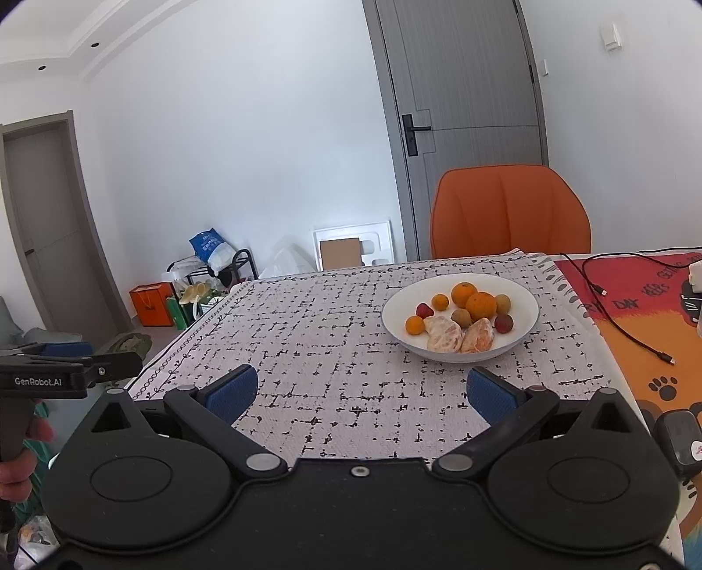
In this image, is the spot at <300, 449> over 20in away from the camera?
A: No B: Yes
A: No
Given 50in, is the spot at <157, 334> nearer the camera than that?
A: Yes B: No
B: No
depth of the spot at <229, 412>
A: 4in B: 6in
A: 4in
